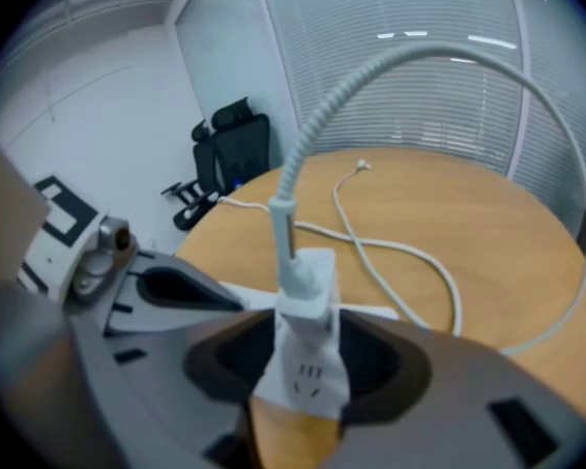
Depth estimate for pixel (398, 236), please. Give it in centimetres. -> 19.4cm
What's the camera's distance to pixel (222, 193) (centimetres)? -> 139.5cm
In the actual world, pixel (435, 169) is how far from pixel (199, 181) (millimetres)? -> 1884mm
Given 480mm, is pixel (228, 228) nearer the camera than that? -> yes
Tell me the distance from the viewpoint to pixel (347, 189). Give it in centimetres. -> 33.4cm
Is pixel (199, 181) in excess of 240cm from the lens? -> no
